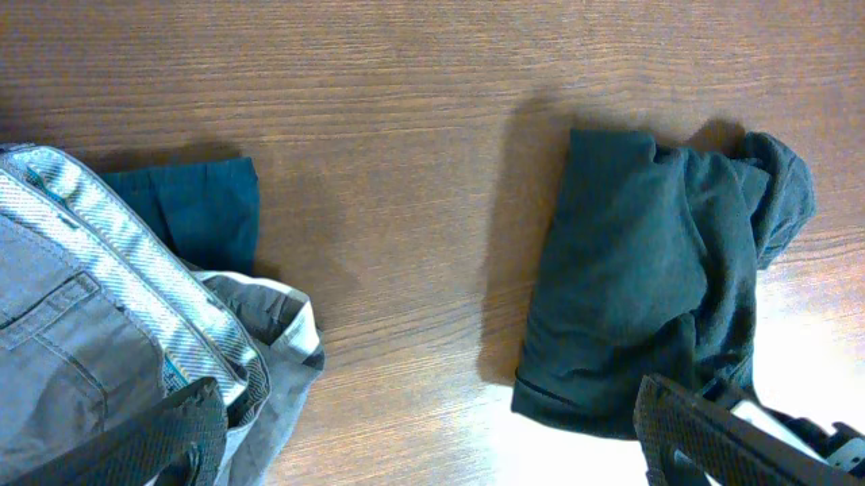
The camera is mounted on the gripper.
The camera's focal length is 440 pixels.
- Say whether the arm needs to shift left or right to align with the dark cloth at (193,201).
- I'd say left.
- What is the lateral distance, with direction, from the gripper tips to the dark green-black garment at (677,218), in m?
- Should be 0.194 m to the right.
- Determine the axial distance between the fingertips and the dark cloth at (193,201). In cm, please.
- Something like 18.6 cm.
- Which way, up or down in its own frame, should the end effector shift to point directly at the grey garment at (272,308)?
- Shift down.
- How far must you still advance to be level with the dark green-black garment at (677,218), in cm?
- That'd be 25.1 cm.
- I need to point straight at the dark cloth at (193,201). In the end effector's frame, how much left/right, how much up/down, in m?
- Go 0.150 m to the left and 0.025 m down.
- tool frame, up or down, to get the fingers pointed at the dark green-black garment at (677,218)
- You'd move down.
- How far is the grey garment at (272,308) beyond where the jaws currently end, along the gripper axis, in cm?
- Close to 17.2 cm.
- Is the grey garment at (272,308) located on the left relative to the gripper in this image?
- yes
